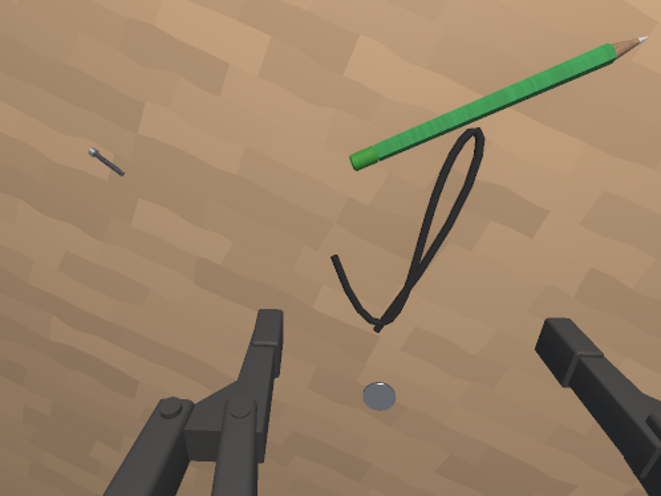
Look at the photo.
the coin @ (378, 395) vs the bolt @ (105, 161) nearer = The bolt
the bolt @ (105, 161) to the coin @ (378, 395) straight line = 208 mm
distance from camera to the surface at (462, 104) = 181 mm
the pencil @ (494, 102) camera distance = 173 mm
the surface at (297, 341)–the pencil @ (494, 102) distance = 163 mm
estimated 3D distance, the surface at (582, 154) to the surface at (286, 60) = 146 mm
